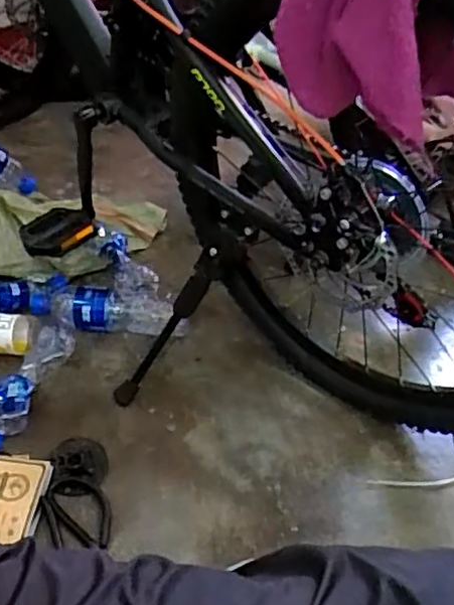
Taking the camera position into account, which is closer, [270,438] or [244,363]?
[270,438]

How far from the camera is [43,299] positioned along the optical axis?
0.910 m

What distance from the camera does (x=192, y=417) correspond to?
799mm

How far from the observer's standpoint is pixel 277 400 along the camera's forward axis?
32.36 inches

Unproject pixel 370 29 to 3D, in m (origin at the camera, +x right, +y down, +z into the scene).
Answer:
(0.109, -0.206, 0.484)

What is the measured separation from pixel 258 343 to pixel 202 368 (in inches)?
3.90

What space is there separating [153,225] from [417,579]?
0.810 meters

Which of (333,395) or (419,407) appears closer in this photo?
(419,407)

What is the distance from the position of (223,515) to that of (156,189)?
73.1 centimetres

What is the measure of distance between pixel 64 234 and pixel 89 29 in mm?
265

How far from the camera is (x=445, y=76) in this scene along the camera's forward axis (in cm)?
50.8

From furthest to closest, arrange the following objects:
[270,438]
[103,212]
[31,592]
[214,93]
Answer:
[103,212] > [270,438] > [214,93] > [31,592]

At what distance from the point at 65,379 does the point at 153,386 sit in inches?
4.79

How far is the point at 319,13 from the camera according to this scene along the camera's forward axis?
20.44 inches

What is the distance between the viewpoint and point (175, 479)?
72.8 centimetres

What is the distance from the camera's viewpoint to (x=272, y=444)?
76.5cm

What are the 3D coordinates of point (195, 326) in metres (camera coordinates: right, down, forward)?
(-0.047, 0.037, 0.914)

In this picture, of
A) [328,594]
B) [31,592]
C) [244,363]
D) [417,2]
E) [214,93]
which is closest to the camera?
[31,592]

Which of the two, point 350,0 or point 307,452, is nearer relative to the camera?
point 350,0

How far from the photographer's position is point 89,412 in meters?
0.798

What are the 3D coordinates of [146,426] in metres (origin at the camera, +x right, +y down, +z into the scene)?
(-0.105, 0.161, 0.788)

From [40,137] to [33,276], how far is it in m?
0.511

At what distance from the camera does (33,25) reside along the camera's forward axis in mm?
1250
